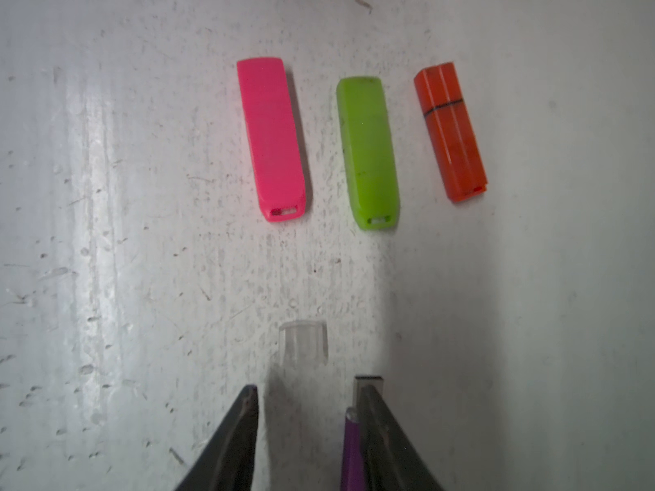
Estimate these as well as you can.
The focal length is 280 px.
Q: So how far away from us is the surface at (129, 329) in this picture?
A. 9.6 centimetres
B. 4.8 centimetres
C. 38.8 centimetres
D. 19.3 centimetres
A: A. 9.6 centimetres
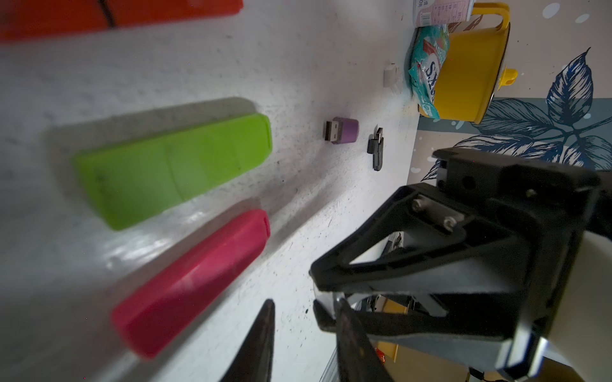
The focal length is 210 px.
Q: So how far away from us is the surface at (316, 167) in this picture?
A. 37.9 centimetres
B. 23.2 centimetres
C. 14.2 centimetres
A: C. 14.2 centimetres
